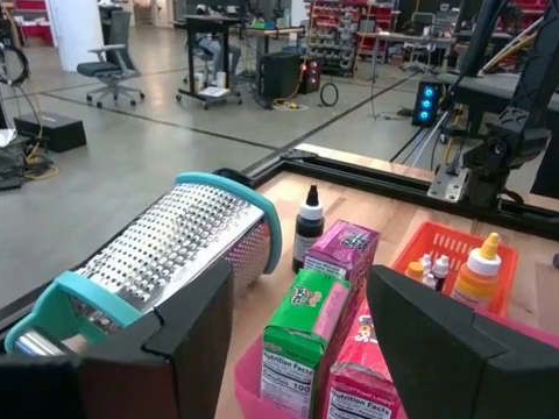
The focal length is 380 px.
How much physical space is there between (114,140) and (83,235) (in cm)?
157.7

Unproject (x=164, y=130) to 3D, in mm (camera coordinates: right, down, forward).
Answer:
(-1113, -761, 3624)

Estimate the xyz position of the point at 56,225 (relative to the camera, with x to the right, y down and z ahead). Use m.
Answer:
(-1.288, 0.091, 2.124)

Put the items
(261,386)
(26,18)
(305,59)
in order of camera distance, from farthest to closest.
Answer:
(26,18) → (305,59) → (261,386)

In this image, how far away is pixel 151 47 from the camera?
19.146 feet

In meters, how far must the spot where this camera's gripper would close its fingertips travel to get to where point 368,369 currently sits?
0.13

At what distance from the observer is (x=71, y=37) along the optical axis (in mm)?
4809

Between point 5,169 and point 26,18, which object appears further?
point 26,18

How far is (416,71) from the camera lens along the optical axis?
611.8cm

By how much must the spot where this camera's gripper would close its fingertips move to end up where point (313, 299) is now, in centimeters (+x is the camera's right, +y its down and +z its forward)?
(1.6, 4.1, 14.6)

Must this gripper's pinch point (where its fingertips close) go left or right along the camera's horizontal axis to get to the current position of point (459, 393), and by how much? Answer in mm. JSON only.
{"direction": "right", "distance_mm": 25}

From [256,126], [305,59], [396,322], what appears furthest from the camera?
[305,59]

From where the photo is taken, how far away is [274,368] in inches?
9.52

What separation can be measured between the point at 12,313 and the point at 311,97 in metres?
4.32

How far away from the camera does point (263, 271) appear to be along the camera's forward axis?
0.45 metres

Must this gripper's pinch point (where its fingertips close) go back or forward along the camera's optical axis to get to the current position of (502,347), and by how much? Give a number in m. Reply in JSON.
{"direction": "back", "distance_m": 0.048}

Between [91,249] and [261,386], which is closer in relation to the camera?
[261,386]

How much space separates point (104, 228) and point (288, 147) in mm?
1791

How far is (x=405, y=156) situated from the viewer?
3.31 metres

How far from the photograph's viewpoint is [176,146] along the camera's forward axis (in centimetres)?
329.7

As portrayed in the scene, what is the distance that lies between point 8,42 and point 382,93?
14.153 ft

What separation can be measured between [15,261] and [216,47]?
3711 millimetres

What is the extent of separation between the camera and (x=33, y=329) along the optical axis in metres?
0.31

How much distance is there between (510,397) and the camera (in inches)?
2.13

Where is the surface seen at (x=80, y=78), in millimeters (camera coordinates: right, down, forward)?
(-2763, -1822, 5140)

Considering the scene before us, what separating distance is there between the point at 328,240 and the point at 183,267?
132mm

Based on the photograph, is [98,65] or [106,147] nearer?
[106,147]
